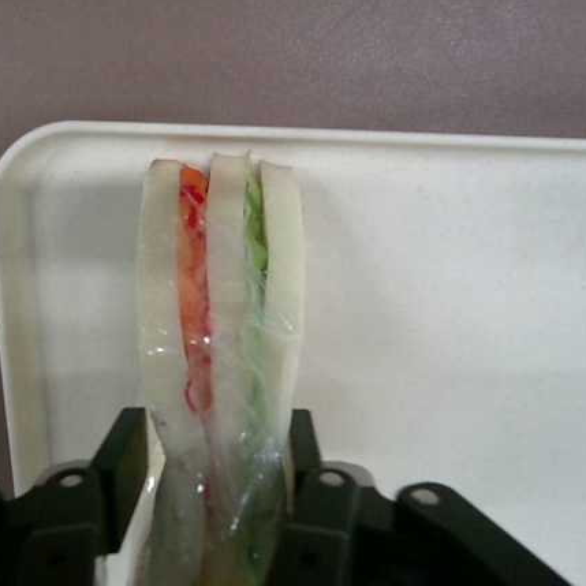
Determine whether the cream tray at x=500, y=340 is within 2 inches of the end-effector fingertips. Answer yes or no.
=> No
